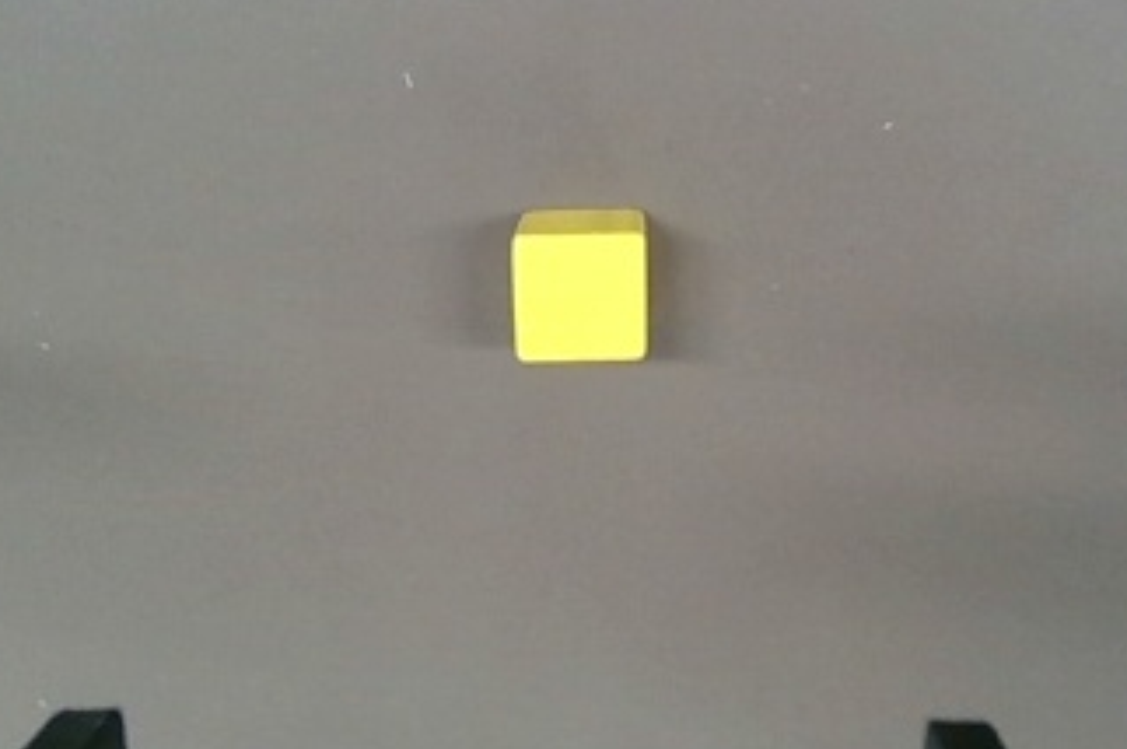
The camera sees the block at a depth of 0.51 m.
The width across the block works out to 0.05 m.
